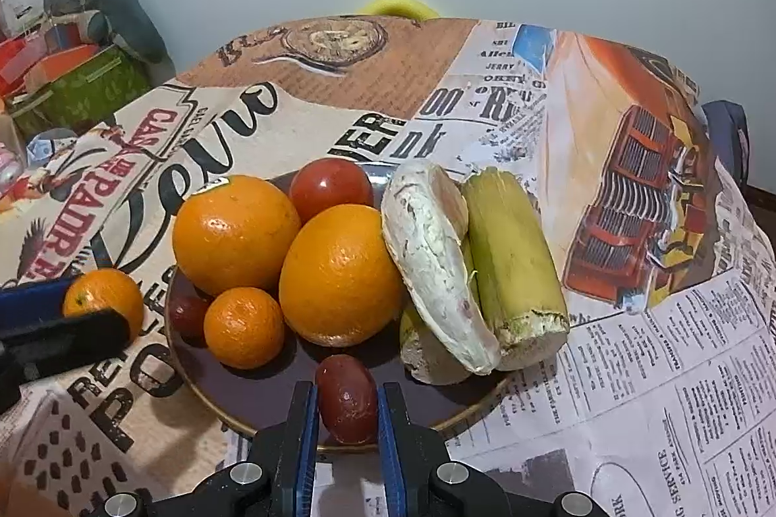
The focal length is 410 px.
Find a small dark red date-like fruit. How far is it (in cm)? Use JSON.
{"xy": [348, 398], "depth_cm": 11.9}
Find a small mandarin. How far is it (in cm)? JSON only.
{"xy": [243, 327], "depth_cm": 17.1}
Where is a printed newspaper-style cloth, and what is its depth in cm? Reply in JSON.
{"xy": [684, 388], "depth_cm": 14.4}
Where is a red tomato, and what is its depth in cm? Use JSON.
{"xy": [332, 188], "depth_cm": 21.5}
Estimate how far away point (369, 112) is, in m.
0.35
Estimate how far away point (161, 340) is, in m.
0.21
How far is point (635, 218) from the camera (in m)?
0.22
